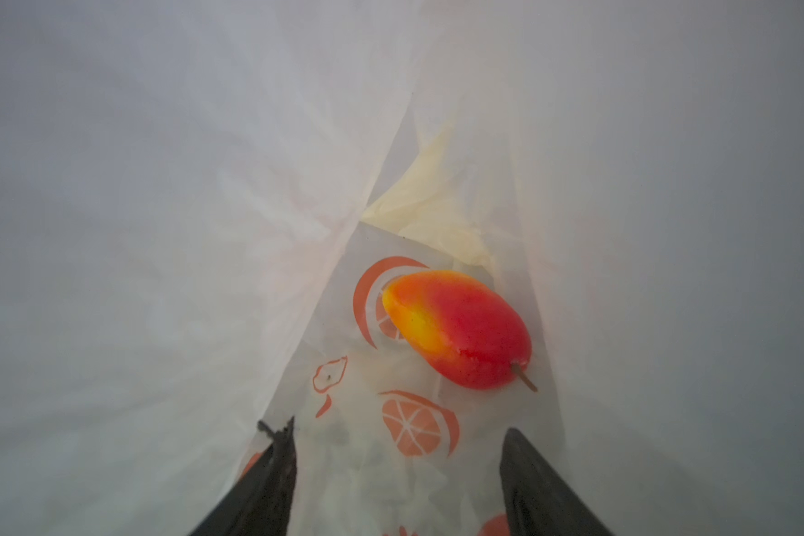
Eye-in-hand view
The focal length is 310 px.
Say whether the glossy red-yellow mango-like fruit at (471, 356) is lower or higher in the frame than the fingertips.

higher

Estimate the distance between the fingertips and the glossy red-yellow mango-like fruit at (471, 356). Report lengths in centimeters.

8.0

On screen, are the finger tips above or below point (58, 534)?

above

